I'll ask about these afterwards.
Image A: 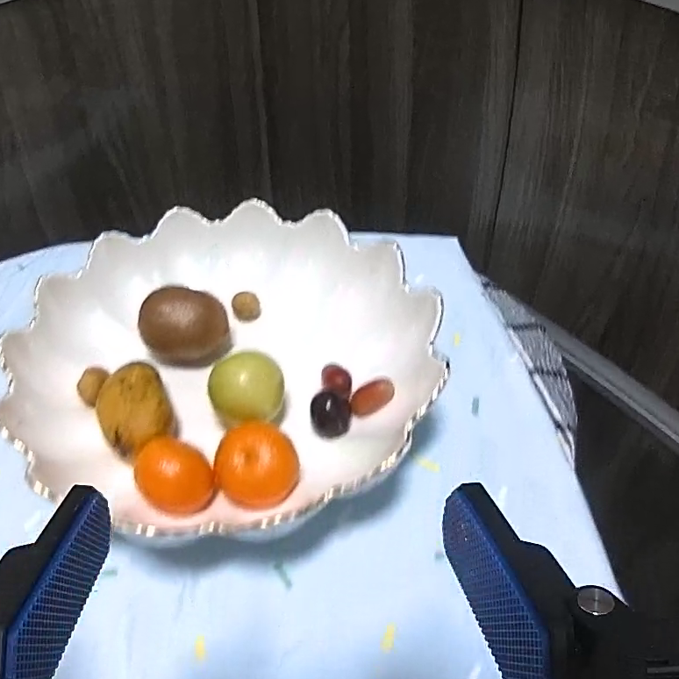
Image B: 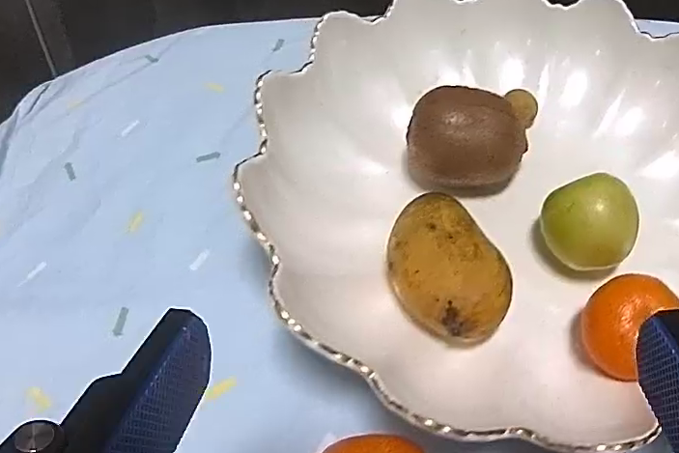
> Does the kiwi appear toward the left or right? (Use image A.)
Left
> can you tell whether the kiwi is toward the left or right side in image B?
Right
